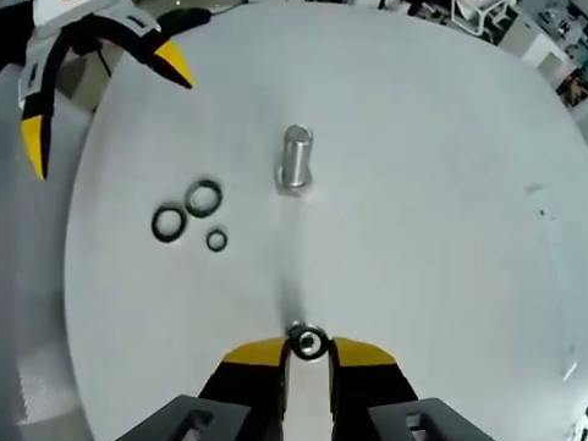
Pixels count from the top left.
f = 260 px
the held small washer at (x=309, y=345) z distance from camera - 12.0 cm
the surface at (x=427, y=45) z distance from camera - 35.0 cm
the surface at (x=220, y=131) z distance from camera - 24.1 cm
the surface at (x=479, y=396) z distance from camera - 16.2 cm
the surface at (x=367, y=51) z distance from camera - 31.4 cm
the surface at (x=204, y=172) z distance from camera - 22.4 cm
